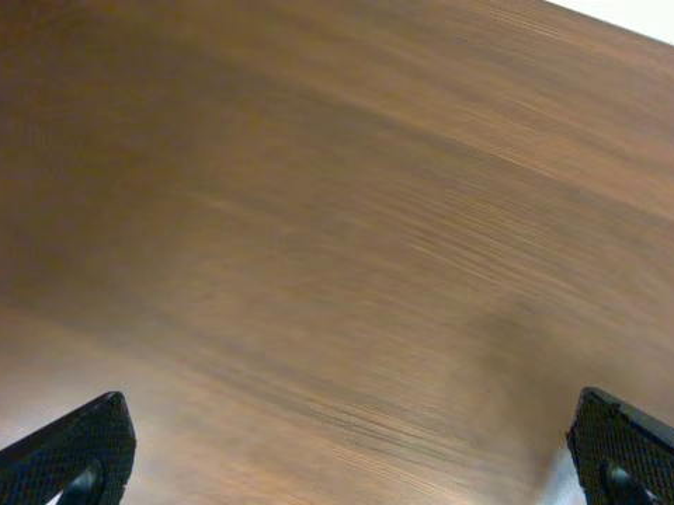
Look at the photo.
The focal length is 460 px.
(1) From the camera's point of view, is the point at x=31, y=472 or the point at x=30, y=136 farther away?
Solution: the point at x=30, y=136
(2) Report the depth value at the point at x=184, y=424.
Solution: 15.6 inches
(3) How far is the point at x=361, y=174 from me, looking through this camera?
Solution: 15.8 inches
(4) What is the distance between the camera and the point at x=191, y=24?
Solution: 16.6 inches
(5) What depth does the camera see the point at x=236, y=115 at?
Solution: 16.3 inches
(6) Is the point at x=523, y=382 nearer than 11 inches to the camera or not?
Solution: no
